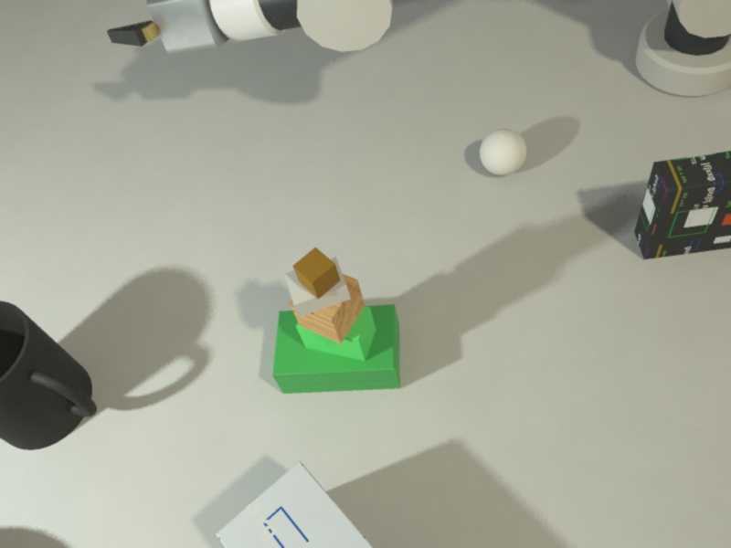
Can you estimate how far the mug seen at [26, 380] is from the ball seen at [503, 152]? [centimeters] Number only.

43.3

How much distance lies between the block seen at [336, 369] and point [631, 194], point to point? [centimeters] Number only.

31.3

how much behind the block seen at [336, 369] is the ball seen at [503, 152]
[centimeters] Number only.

9.6

